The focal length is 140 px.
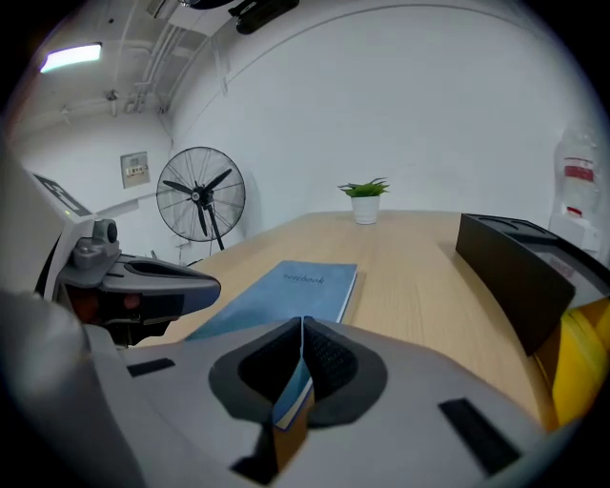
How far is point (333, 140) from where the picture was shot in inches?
27.04

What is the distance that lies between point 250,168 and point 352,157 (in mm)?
788

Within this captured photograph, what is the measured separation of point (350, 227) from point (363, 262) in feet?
0.830

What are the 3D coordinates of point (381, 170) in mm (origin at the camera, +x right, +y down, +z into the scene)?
(396, -395, 636)

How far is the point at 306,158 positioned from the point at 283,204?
35.5 centimetres

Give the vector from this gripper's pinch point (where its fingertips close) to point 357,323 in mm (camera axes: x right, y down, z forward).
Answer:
(64, 28, 31)

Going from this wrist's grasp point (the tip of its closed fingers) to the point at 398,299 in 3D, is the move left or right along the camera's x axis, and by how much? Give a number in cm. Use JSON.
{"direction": "right", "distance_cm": 12.4}

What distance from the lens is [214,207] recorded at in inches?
41.36

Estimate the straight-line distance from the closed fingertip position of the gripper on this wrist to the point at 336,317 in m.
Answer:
0.053

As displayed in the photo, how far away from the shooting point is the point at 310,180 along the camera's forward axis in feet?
2.791

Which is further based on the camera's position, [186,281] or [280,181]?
[280,181]

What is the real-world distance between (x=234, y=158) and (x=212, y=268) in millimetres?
1170

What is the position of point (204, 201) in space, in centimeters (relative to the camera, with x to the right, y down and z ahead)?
(-78.3, -35.8, 97.2)

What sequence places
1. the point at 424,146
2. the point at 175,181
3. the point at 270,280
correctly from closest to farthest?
the point at 270,280 < the point at 424,146 < the point at 175,181

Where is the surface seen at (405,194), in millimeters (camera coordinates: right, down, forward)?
(516, -267, 624)

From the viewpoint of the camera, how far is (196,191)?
35.63 inches

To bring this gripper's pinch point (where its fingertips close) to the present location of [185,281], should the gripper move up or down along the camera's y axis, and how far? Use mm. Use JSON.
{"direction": "up", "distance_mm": 23}

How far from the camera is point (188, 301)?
97 mm

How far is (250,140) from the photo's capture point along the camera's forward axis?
930mm

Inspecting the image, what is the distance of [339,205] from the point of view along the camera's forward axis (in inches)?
32.58

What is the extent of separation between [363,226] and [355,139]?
527 millimetres

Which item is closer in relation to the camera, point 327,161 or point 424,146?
point 424,146

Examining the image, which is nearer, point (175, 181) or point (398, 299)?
point (398, 299)

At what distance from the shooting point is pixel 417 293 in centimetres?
15.5

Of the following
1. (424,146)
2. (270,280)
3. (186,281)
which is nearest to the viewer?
(186,281)

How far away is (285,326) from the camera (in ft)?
0.311

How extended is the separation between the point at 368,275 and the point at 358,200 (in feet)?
1.058
